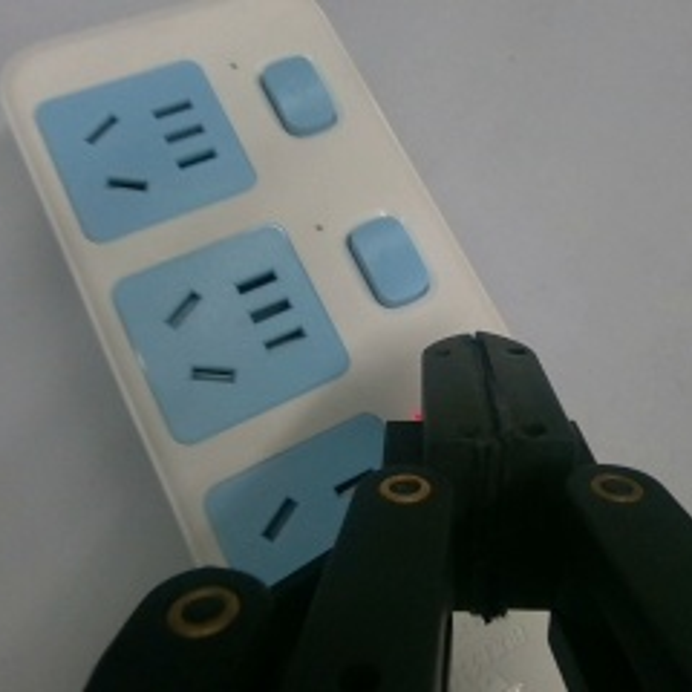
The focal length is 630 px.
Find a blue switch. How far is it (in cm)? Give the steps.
Pixel: (295, 87)
Endpoints: (274, 108), (323, 84)
Span in the image = √((323 − 274)² + (108 − 84)²) = 55 px
Real span ≈ 1.2 cm
Distance from the camera = focal length × real span ÷ span in the image = 630 × 1.2 ÷ 55 = 13.7 cm
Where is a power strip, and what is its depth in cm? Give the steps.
Pixel: (272, 269)
Endpoints: (101, 337), (429, 194)
Span in the image = √((429 − 101)² + (337 − 194)²) = 358 px
Real span ≈ 7.0 cm
Distance from the camera = focal length × real span ÷ span in the image = 630 × 7.0 ÷ 358 = 12.3 cm
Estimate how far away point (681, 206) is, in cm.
17.6
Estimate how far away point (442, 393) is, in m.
0.087
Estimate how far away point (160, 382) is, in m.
0.111
